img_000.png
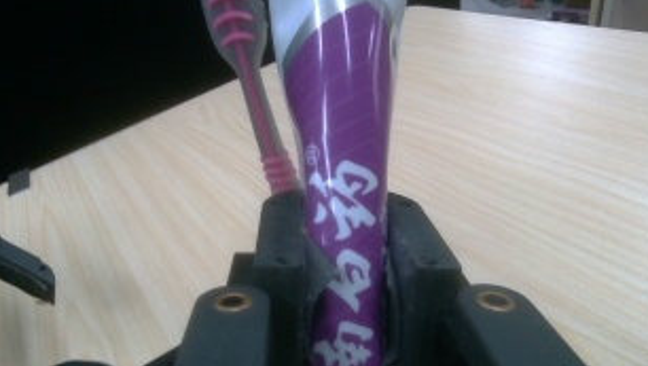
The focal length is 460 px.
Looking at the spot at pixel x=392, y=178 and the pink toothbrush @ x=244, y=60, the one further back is the spot at pixel x=392, y=178.
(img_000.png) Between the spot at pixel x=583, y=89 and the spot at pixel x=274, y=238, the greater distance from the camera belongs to the spot at pixel x=583, y=89.
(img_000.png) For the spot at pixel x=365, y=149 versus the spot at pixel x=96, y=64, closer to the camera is the spot at pixel x=365, y=149.
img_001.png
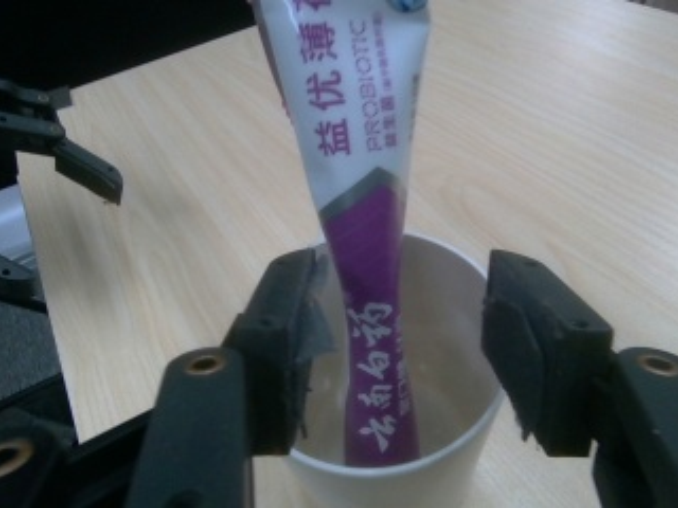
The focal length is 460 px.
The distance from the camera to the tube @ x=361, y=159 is 10.7 cm.
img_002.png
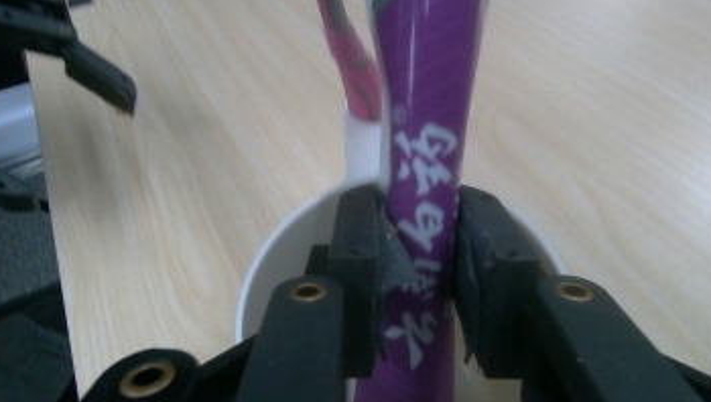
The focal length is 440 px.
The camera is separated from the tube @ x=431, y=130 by 8.0 cm.
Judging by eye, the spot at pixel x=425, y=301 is 8.2 cm from the camera.
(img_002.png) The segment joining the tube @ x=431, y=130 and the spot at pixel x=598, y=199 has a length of 19.0 cm.
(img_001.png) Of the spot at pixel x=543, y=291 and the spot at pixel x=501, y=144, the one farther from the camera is the spot at pixel x=501, y=144.
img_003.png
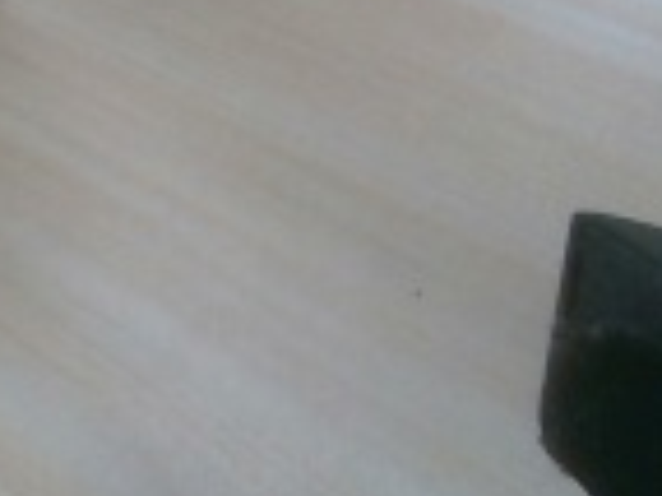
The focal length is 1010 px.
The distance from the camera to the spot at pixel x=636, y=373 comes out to 9.6 cm.
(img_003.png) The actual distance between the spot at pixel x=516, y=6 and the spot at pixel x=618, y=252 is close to 13.9 cm.
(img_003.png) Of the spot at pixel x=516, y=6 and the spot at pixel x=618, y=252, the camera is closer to the spot at pixel x=618, y=252.
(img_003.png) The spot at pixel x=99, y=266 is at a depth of 18.3 cm.
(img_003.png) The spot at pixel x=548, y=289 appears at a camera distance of 18.9 cm.
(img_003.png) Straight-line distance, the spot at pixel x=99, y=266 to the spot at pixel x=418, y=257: 5.8 cm.
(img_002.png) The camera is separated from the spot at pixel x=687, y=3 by 34.3 cm.
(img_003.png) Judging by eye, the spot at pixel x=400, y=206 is 19.6 cm from the camera.
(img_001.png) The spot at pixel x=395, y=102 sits 10.5 cm from the camera.
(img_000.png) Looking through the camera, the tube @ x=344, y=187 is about 8.4 cm away.
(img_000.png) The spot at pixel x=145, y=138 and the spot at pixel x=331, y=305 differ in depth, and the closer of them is the spot at pixel x=331, y=305.
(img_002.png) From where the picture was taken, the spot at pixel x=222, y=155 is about 27.5 cm away.
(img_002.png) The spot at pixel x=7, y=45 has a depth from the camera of 23.1 cm.
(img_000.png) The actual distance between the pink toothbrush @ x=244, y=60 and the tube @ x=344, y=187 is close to 4.5 cm.
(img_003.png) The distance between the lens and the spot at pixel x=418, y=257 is 19.0 cm.
